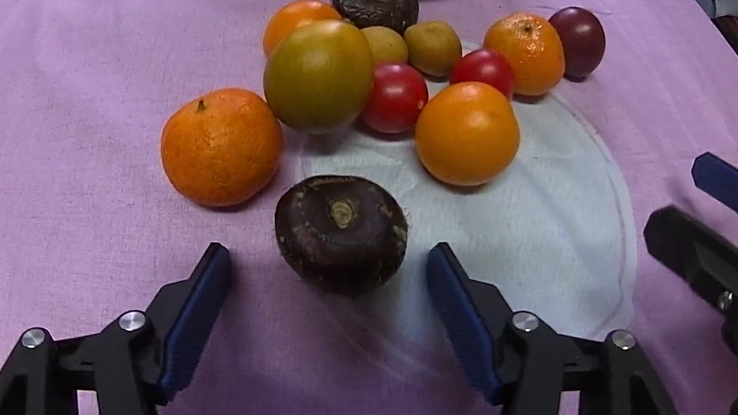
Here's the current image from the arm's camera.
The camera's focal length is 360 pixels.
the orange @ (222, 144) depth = 110 mm
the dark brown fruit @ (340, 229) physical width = 40 mm
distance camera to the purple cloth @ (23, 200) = 128 mm
